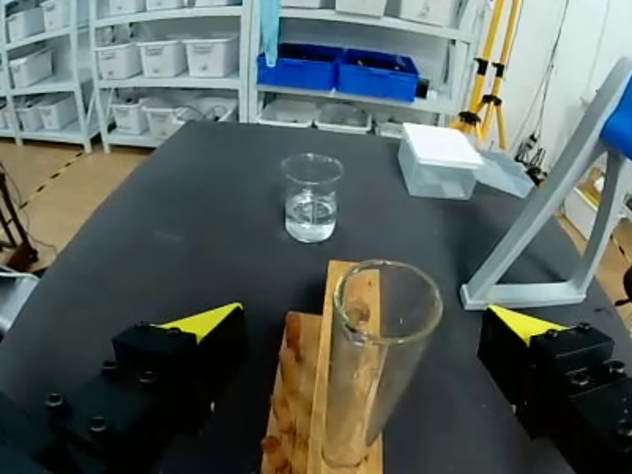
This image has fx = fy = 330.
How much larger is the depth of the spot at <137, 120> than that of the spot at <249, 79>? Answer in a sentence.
I'd say 0.30 meters.
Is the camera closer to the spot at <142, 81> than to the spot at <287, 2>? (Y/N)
N
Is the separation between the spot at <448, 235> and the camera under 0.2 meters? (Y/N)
N
